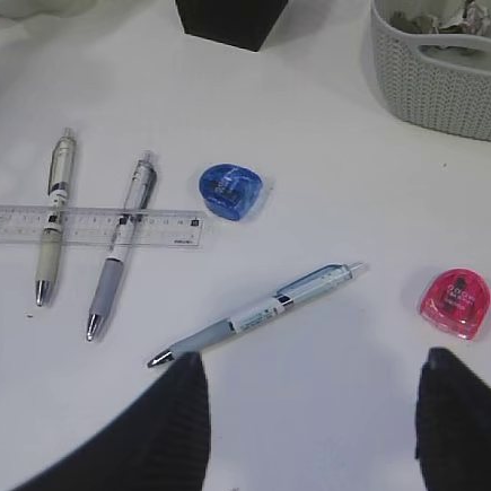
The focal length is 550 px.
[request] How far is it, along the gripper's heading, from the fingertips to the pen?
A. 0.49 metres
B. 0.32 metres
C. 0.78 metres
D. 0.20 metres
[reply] D. 0.20 metres
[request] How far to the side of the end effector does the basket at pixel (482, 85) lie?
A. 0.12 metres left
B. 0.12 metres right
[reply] B. 0.12 metres right
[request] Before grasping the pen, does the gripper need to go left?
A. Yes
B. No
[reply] A. Yes
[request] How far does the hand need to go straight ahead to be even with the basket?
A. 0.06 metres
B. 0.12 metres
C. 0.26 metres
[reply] C. 0.26 metres
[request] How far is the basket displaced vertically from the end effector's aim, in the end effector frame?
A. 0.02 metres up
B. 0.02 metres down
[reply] A. 0.02 metres up
